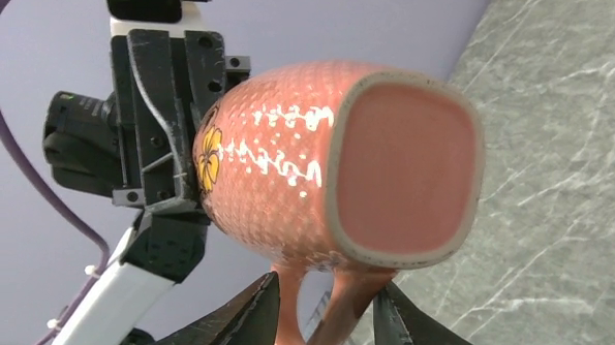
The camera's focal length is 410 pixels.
- How far left or right should I steer the arm to line up with the pink mug?
- 0.006 m right.
